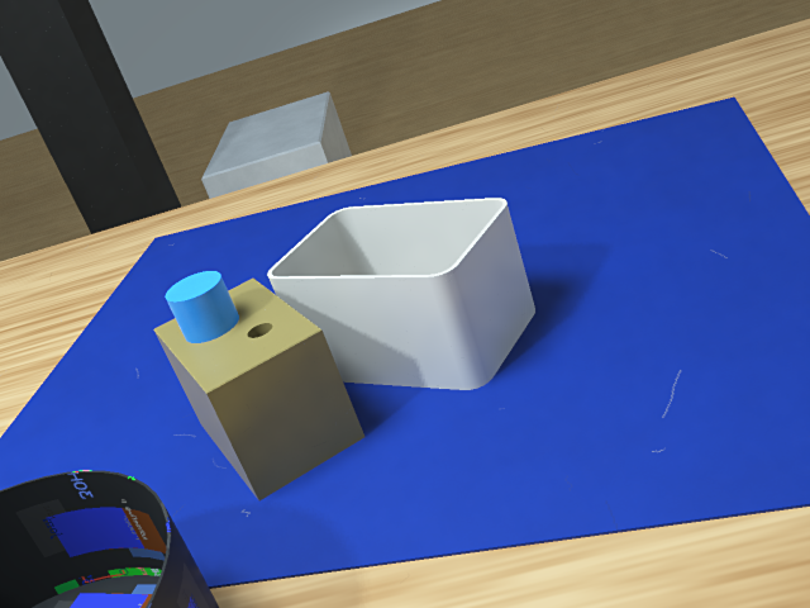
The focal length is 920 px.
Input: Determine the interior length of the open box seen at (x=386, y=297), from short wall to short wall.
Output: 10.3 centimetres
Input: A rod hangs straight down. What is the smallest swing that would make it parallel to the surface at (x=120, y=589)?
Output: 90 degrees
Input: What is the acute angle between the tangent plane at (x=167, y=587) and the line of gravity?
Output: 0 degrees
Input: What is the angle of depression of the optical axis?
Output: 27 degrees
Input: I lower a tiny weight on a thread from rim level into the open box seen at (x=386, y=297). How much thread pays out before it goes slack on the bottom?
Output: 5.9 centimetres
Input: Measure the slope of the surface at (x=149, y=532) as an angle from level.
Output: 89 degrees
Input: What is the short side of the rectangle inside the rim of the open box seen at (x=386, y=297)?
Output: 7.0 centimetres
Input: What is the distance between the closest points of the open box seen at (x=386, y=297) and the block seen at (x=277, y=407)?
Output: 0.4 centimetres
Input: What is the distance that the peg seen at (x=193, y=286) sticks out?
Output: 2.2 centimetres
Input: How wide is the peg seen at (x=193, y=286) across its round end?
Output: 2.6 centimetres
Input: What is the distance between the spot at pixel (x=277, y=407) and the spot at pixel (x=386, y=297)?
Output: 7.1 centimetres
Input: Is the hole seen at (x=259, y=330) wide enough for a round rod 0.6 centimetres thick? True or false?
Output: True
